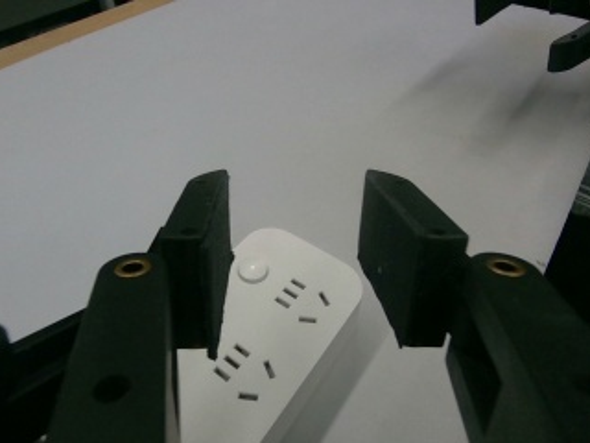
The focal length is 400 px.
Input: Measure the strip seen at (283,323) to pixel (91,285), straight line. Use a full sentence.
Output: The actual distance between the strip seen at (283,323) and pixel (91,285) is close to 12.2 cm.
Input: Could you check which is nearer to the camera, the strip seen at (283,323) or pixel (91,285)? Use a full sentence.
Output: Comparing the strip seen at (283,323) and pixel (91,285), the smaller distance from the camera belongs to the strip seen at (283,323).
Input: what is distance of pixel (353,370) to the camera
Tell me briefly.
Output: The camera's distance to pixel (353,370) comes out to 19.7 cm.
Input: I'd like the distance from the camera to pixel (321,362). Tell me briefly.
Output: Pixel (321,362) has a depth from the camera of 17.5 cm.
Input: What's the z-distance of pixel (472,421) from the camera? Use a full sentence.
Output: From where the picture was taken, pixel (472,421) is about 6.8 cm away.
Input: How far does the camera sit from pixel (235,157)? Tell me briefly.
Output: In camera coordinates, pixel (235,157) has a depth of 30.9 cm.
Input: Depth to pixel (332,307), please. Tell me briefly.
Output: The camera is separated from pixel (332,307) by 18.6 cm.
